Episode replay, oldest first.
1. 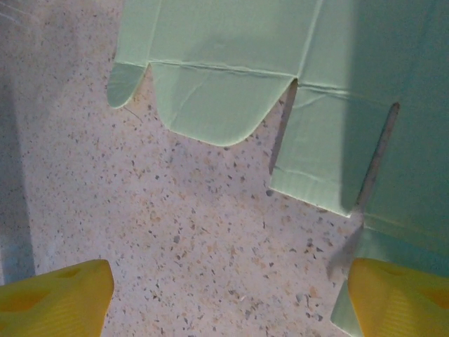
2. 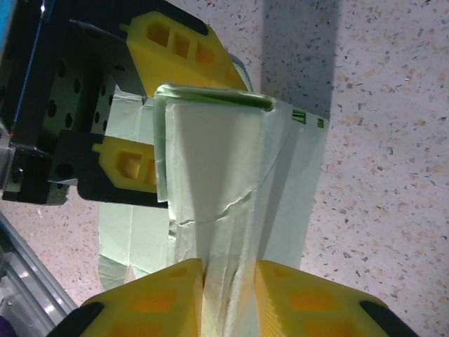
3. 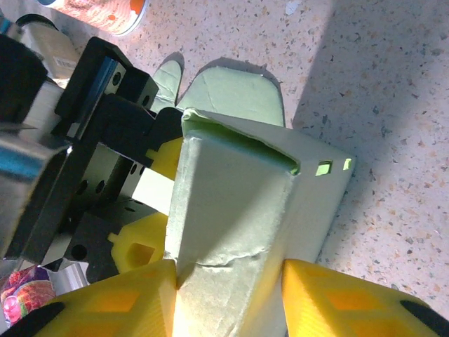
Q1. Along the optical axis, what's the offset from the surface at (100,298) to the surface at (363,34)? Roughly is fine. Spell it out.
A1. Eight centimetres

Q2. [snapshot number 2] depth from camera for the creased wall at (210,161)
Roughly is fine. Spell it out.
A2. Nine centimetres

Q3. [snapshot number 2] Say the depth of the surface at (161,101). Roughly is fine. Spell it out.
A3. Nine centimetres

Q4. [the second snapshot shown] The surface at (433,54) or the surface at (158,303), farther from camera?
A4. The surface at (433,54)

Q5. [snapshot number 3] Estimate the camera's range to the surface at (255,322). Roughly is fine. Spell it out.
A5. Nine centimetres

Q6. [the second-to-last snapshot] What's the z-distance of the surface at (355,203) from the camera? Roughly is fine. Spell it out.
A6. Sixteen centimetres

